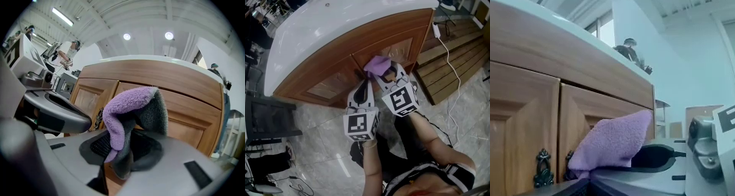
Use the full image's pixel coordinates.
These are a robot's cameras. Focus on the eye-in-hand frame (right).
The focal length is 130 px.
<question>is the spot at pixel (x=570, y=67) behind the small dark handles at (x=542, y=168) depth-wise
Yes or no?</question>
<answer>Yes</answer>
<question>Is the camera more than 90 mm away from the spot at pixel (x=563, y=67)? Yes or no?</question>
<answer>Yes</answer>
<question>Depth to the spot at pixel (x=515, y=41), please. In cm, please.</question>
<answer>Somewhere near 10.1 cm.</answer>
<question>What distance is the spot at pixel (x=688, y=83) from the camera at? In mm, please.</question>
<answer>Somewhere near 2155 mm.</answer>
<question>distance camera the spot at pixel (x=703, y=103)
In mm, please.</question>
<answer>1964 mm, roughly.</answer>
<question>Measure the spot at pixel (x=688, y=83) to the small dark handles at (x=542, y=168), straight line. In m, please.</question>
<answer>Around 2.493 m, point to point.</answer>
